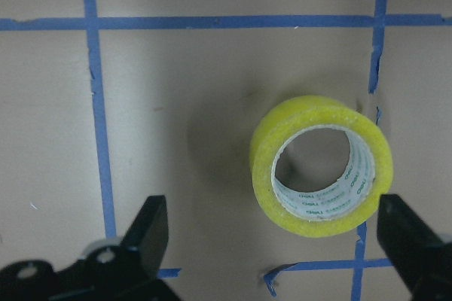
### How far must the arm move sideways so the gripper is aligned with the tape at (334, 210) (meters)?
0.061 to the right

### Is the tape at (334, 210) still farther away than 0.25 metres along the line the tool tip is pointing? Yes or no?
no

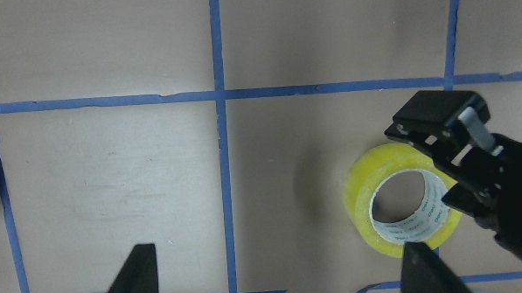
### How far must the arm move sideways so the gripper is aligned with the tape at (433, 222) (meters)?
0.179 to the right

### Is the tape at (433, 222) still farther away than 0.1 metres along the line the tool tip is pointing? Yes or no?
yes

